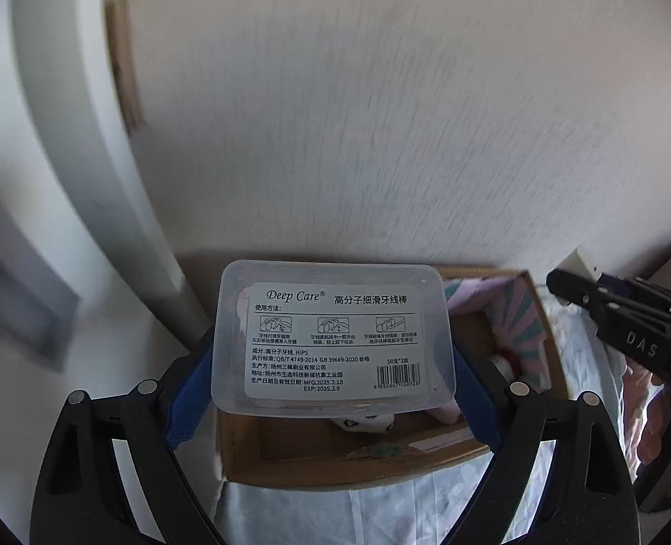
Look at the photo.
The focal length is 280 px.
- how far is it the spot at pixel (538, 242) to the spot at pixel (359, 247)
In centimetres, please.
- ~22.3 centimetres
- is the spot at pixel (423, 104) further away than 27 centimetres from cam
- no
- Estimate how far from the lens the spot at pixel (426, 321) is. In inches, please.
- ~3.8 inches
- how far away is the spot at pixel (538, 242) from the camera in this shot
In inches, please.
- ~10.6 inches
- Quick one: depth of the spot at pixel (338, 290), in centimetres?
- ~9.7 centimetres
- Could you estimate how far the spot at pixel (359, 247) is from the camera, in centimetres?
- ~23.2 centimetres
